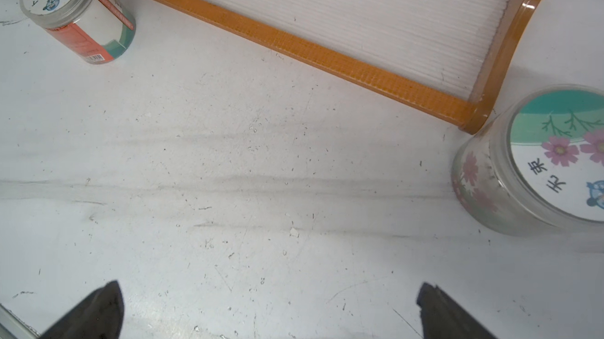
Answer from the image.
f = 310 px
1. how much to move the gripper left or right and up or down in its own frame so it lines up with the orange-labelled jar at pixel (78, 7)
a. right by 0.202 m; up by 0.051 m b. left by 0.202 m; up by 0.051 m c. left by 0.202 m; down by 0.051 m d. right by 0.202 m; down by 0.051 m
b. left by 0.202 m; up by 0.051 m
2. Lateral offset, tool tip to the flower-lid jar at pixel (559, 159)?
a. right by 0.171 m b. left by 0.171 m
a. right by 0.171 m
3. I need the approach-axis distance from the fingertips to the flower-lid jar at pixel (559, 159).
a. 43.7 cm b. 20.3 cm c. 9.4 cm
c. 9.4 cm
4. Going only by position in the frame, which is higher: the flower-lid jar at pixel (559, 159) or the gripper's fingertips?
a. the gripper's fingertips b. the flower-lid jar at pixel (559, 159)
b. the flower-lid jar at pixel (559, 159)
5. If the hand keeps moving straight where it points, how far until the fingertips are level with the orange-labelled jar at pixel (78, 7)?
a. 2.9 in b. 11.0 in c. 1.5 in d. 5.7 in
b. 11.0 in
